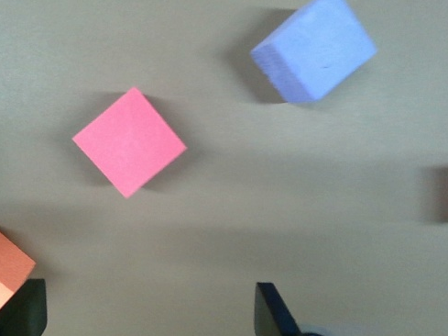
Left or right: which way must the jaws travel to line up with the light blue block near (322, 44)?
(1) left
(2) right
(2) right
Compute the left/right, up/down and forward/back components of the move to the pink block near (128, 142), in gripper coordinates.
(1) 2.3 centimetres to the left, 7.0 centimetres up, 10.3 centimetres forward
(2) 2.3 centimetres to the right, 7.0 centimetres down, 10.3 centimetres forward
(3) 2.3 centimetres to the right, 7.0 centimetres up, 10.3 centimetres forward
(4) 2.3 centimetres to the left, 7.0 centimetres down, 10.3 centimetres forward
(1) 2.3 centimetres to the left, 7.0 centimetres up, 10.3 centimetres forward
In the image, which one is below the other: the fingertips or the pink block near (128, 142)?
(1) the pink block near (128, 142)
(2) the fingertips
(2) the fingertips
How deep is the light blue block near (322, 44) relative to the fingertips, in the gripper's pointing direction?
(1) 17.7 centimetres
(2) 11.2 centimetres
(2) 11.2 centimetres
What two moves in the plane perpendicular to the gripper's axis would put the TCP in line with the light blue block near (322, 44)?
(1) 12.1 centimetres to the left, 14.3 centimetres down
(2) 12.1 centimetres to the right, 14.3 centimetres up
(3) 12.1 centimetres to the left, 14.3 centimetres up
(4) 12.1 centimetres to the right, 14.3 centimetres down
(2) 12.1 centimetres to the right, 14.3 centimetres up
